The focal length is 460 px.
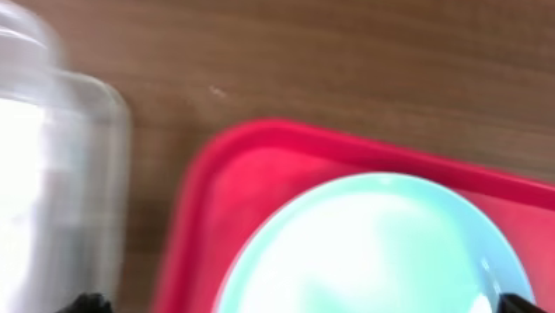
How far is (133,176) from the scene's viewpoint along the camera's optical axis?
24.8cm

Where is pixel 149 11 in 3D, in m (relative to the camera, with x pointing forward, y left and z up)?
(0.263, 0.072, 0.082)

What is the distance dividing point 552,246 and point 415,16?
17.4 centimetres

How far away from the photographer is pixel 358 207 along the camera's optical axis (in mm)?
256

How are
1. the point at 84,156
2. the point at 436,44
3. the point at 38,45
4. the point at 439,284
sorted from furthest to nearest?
1. the point at 436,44
2. the point at 439,284
3. the point at 84,156
4. the point at 38,45

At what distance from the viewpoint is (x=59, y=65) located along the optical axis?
250 mm

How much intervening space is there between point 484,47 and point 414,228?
0.441 ft

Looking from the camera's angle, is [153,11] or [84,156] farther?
[153,11]

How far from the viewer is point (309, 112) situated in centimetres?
27.0

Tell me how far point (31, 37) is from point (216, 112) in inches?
4.74

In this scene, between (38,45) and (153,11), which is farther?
(153,11)

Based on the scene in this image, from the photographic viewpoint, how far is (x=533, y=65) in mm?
301

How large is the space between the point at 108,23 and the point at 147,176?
0.088 meters

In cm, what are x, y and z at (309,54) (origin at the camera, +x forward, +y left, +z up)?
(27.5, -1.9, 6.2)

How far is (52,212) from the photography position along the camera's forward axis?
0.234 m

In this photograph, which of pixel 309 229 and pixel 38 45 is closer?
pixel 38 45

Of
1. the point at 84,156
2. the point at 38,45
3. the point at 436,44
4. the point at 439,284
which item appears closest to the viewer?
the point at 38,45

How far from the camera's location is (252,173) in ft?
0.845

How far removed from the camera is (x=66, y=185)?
0.778 feet

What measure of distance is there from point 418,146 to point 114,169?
0.177 metres

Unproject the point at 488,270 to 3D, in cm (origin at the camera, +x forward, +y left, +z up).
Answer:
(26.1, -12.5, -6.7)

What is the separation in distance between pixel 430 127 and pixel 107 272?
0.204 meters

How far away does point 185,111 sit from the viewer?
0.258 m
